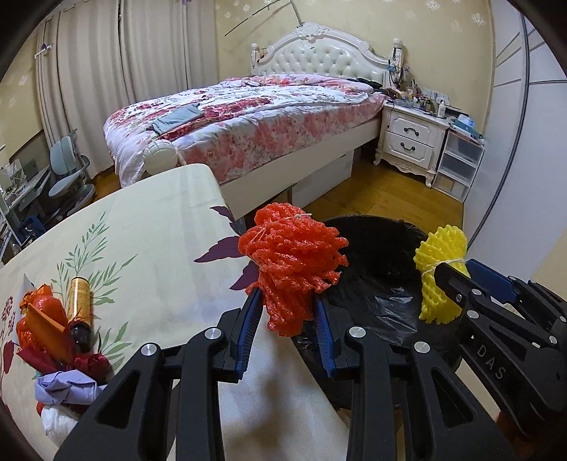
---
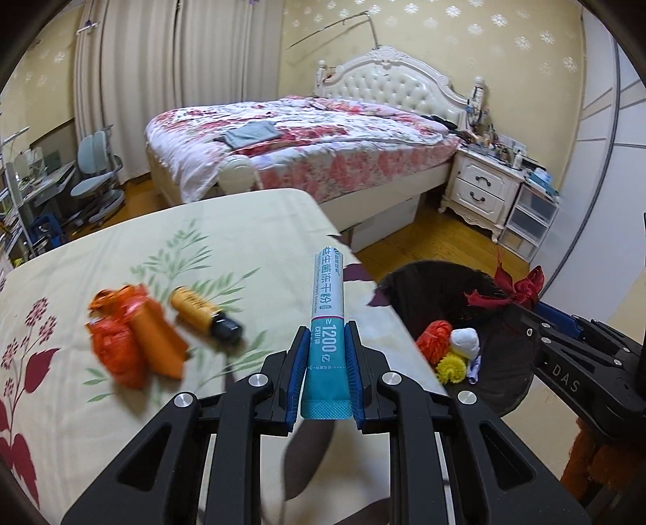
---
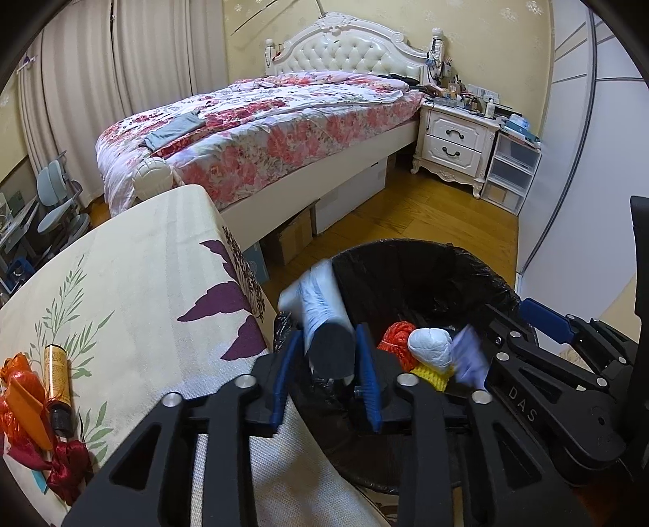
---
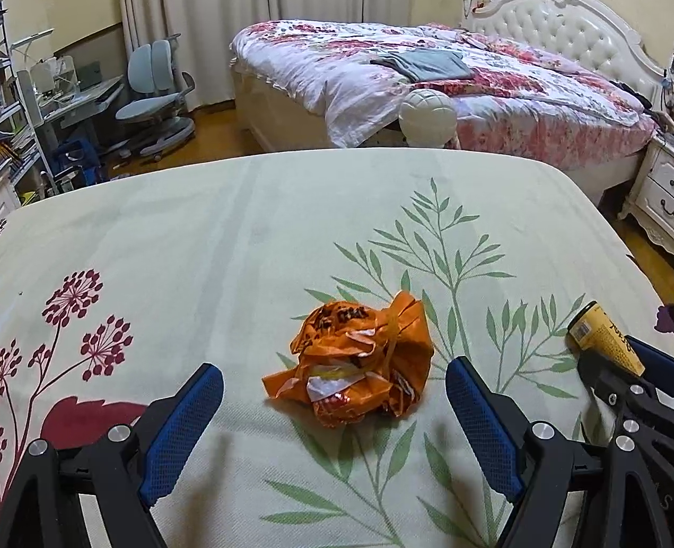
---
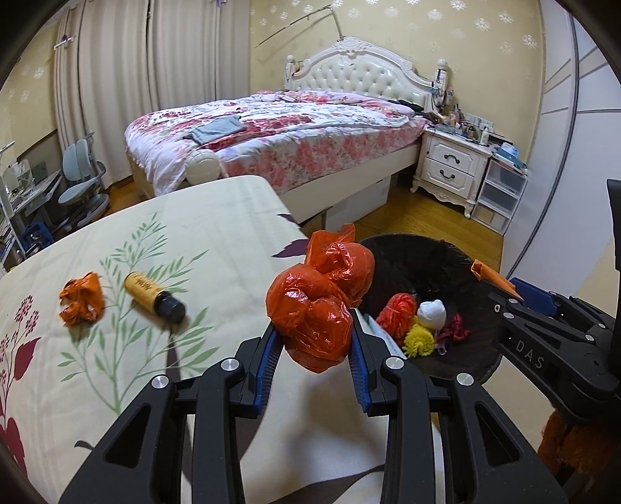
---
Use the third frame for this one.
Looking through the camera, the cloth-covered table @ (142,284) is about 16 cm away.
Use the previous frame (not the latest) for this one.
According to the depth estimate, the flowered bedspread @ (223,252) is 20 cm from the camera.
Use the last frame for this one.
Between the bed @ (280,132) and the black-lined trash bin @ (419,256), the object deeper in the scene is the bed.
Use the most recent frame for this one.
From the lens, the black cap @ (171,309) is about 16 cm away.
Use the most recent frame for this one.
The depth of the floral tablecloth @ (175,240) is 24 cm.
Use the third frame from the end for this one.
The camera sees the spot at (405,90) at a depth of 116 cm.
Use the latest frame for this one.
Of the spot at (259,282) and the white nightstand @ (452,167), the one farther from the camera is the white nightstand @ (452,167).
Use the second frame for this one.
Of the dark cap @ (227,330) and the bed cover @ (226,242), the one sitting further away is the bed cover.
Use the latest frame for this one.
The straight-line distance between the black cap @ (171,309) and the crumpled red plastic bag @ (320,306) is 13 cm.
